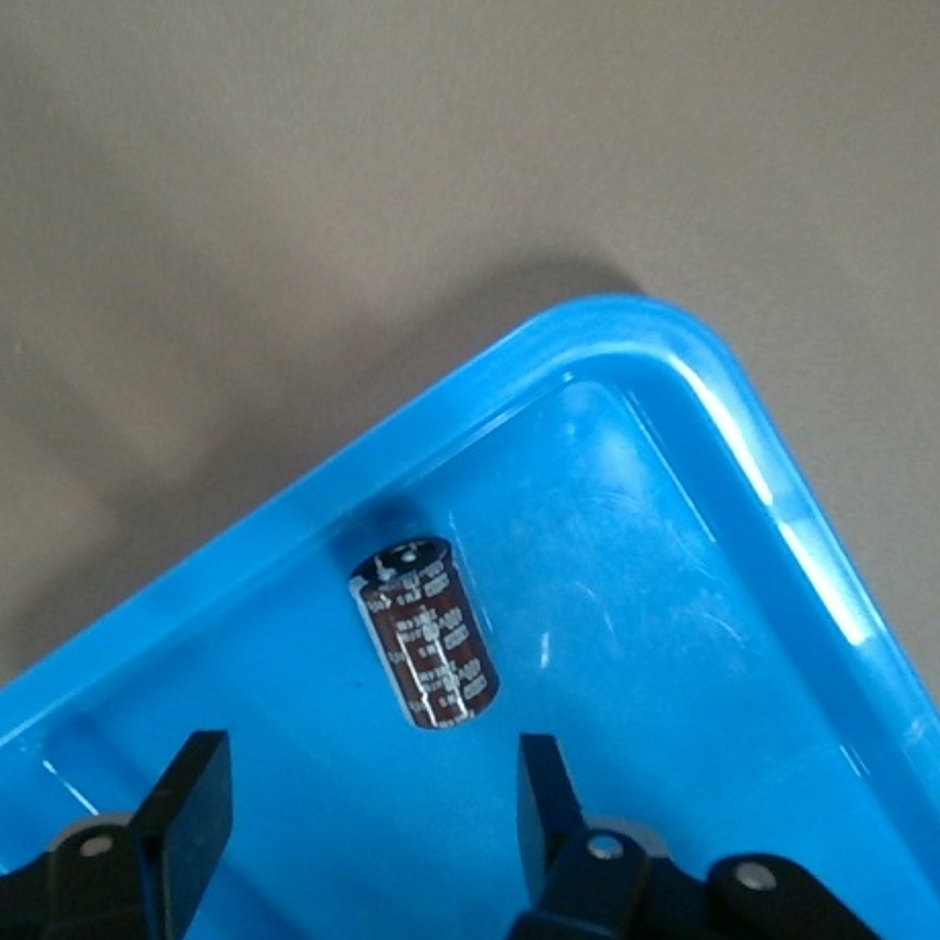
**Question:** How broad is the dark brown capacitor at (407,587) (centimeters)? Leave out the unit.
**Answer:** 2.7

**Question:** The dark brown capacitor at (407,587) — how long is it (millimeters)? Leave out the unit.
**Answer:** 51

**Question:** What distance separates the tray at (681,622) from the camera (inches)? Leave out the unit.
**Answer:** 9.4

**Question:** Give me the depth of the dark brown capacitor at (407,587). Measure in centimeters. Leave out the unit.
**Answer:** 20.4

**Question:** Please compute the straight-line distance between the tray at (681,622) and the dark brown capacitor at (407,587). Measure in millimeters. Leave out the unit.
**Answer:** 91

